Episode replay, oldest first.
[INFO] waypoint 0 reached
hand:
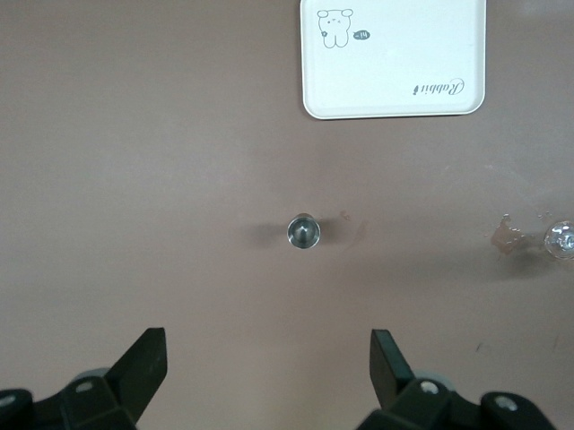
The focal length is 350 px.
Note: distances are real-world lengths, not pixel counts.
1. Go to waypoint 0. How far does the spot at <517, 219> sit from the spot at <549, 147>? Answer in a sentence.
I'd say 0.134 metres.
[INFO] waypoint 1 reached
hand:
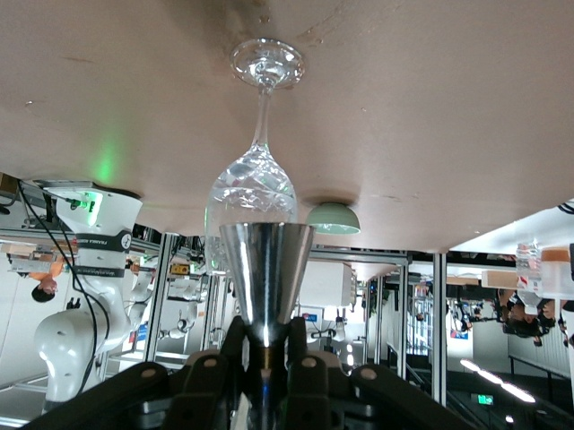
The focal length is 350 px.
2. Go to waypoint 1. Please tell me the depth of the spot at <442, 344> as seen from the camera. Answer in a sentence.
The spot at <442, 344> sits about 1.339 metres away.
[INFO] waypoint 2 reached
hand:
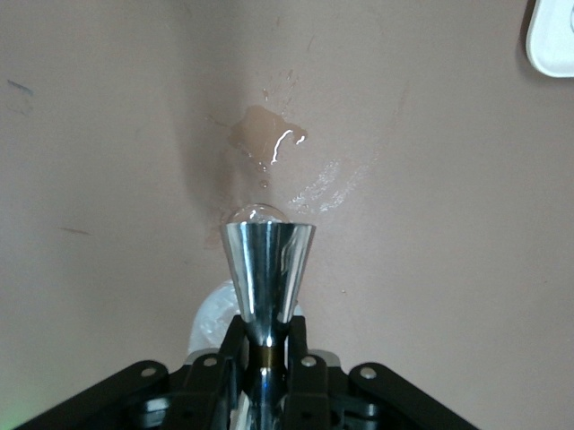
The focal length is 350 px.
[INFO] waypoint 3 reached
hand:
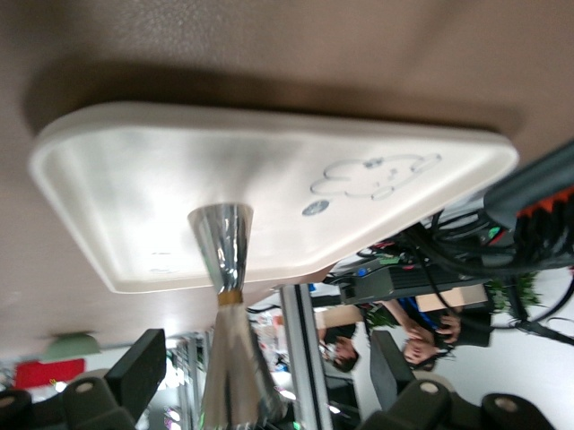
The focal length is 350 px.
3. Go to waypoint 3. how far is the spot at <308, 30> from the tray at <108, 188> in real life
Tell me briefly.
Roughly 0.116 metres in a straight line.
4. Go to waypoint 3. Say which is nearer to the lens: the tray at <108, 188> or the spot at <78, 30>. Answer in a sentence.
I'd say the spot at <78, 30>.
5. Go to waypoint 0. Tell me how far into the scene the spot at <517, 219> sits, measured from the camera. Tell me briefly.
0.611 metres from the camera.
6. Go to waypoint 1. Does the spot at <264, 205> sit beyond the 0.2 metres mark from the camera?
yes
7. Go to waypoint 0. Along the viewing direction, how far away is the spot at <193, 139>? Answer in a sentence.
That's 0.607 metres.
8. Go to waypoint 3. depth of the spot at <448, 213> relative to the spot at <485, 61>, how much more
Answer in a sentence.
I'd say 0.195 metres.
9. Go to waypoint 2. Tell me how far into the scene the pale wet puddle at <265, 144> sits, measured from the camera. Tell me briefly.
Depth: 0.318 metres.
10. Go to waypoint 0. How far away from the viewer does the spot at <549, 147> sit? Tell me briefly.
Maybe 0.599 metres.
